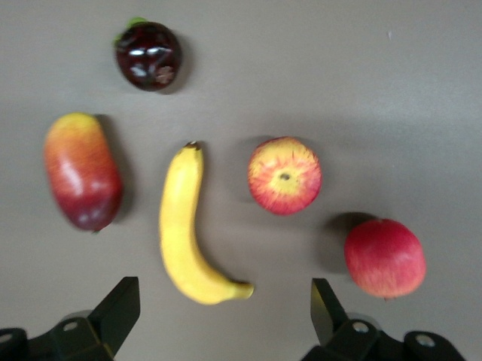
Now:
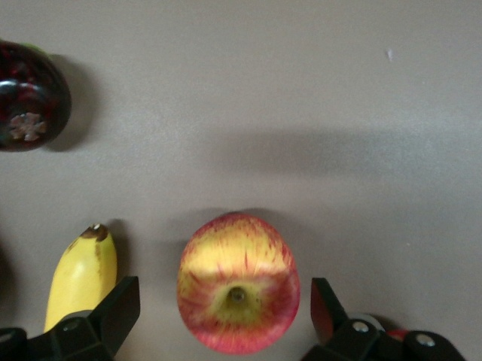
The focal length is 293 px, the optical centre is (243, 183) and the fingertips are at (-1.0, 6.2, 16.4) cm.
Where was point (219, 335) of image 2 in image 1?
[274, 199]
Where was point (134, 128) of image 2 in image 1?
[216, 80]
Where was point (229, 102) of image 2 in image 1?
[280, 65]
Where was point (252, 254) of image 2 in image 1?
[296, 152]
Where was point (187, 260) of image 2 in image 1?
[257, 157]
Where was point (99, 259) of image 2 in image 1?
[197, 161]
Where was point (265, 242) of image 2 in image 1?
[303, 147]
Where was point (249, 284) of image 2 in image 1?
[293, 170]
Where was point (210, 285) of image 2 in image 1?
[272, 168]
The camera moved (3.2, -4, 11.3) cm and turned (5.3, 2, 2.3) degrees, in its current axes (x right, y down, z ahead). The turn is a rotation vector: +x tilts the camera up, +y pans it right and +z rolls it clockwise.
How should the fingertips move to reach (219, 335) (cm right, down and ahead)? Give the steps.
In image 1: (274, 199)
Lens distortion: small
With the camera's turn undone = (274, 199) rotated by (-5.3, -2, -2.3) degrees = (265, 225)
Disparity in y = 225 - 335 = -110 px
Pixels from centre = 225 - 183 = 42 px
Depth = (focal length · move down - pixels from centre · move ahead) / disparity = (293 · (-4) - 42 · 11.3) / (-110) = (-1172 - 474.6) / (-110) = -1646.6 / (-110) = 15.0 cm
Right of the camera = (x - centre x) · depth / focal length = (219 - 243) · 15.0 / 293 = -1.2 cm
Down from the camera = (y - centre y) · depth / focal length = (335 - 183) · 15.0 / 293 = 7.8 cm
Offset = (right, down, depth) - fingertips = (-1.2, 7.8, 15.0) - (-1.0, 6.2, 16.4) = (-0.2, 1.6, -1.4) cm
Between the fingers? maybe
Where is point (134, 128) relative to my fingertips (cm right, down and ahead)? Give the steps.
In image 1: (216, 80)
Lens distortion: small
With the camera's turn undone = (216, 80) rotated by (-5.3, -2, -2.3) degrees = (203, 111)
Disparity in x = 203 - 134 = 69 px
Pixels from centre = 203 - 243 = -40 px
Depth = (focal length · move right - pixels from centre · move ahead) / disparity = (293 · 3.2 - (-40) · 11.3) / 69 = (937.6 - (-452)) / 69 = 1389.6 / 69 = 20.1 cm
Right of the camera = (x - centre x) · depth / focal length = (134 - 243) · 20.1 / 293 = -7.5 cm
Down from the camera = (y - centre y) · depth / focal length = (128 - 183) · 20.1 / 293 = -3.8 cm
Offset = (right, down, depth) - fingertips = (-7.5, -3.8, 20.1) - (-1.0, 6.2, 16.4) = (-6.5, -10.0, 3.7) cm
Between the fingers? no
